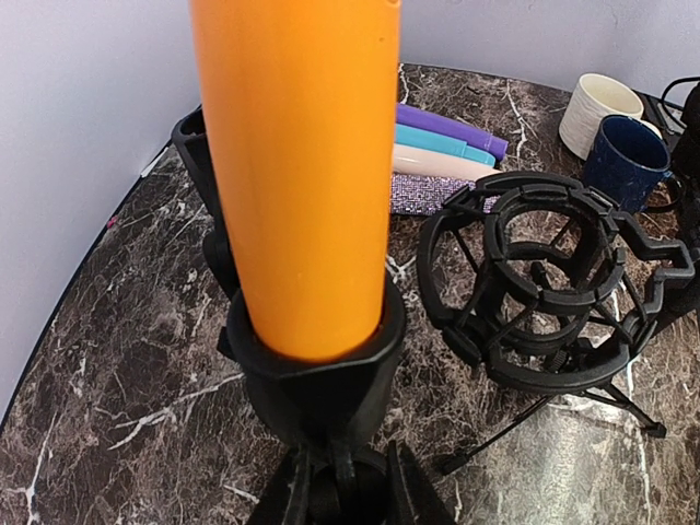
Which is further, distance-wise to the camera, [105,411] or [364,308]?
[105,411]

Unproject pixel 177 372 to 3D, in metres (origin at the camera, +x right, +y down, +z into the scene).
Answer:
(-0.148, 0.098, 0.310)

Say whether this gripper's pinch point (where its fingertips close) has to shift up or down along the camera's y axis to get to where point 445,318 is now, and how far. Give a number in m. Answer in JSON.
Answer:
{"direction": "up", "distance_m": 0.036}

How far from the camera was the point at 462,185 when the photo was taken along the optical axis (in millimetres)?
352

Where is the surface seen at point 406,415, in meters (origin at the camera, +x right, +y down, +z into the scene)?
(0.050, 0.116, 0.271)

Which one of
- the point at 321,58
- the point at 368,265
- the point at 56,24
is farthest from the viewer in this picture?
the point at 56,24

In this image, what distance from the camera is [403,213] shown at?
37.8 centimetres

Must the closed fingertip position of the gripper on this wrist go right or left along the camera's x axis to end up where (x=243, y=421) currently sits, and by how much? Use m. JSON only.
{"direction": "left", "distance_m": 0.082}

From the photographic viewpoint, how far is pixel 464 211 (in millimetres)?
142

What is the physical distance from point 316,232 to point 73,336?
416 mm

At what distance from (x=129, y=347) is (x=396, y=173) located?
0.33m

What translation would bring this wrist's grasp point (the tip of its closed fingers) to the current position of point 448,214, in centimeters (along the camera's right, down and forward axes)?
(4.1, -7.4, 5.5)

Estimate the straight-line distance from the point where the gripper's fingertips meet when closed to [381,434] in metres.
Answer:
0.19

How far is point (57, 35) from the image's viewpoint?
0.973 ft

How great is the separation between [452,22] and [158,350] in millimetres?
635

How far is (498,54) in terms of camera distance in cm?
53.7

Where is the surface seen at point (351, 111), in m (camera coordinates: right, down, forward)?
(0.002, -0.022, 0.051)

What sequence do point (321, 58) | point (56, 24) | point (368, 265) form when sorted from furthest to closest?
point (56, 24) → point (368, 265) → point (321, 58)

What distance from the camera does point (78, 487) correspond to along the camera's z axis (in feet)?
0.82

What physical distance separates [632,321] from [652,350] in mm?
257

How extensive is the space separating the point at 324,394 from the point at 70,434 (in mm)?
362

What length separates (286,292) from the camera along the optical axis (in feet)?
0.22

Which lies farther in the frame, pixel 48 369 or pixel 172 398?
pixel 48 369

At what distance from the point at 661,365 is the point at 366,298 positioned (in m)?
0.35

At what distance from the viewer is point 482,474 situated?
0.778 ft

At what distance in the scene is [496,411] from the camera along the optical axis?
262mm

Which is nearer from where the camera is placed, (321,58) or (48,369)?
(321,58)
